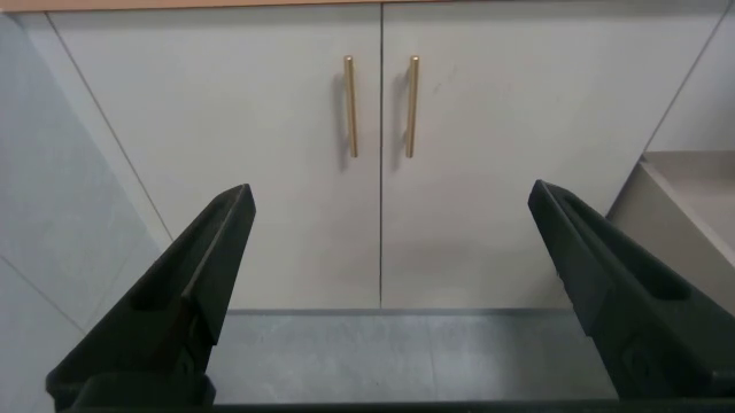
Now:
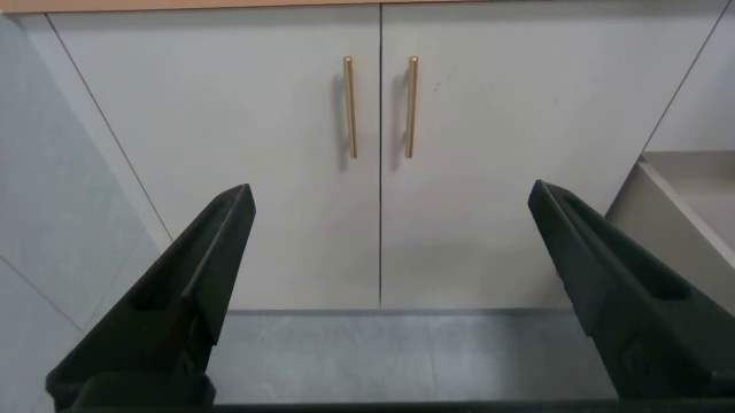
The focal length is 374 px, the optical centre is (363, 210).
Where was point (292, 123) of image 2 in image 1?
[292, 122]
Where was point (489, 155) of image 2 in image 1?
[490, 155]
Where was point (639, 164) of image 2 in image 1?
[640, 164]
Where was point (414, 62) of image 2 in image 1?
[415, 61]
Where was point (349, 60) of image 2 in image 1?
[350, 59]
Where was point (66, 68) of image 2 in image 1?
[66, 67]
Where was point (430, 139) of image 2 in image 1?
[430, 139]
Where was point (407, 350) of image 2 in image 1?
[407, 350]
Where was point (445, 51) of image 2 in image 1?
[446, 50]
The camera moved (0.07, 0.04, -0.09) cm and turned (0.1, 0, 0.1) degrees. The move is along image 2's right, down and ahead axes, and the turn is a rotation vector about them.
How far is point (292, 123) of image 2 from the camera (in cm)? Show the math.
In image 1: (292, 122)
Lens distortion: small
With the camera's turn undone = (292, 122) rotated by (-0.1, 0, -0.1) degrees = (292, 123)
Parallax in x = 292 - 292 = 0 px, too small to triangulate
Estimated depth ≈ 52.5 cm
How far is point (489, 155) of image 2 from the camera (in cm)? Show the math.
In image 1: (490, 155)
Lens distortion: small
With the camera's turn undone = (490, 155) rotated by (-0.1, 0, -0.1) degrees = (490, 155)
Parallax in x = 490 - 489 = 1 px, too small to triangulate
Estimated depth ≈ 56.3 cm
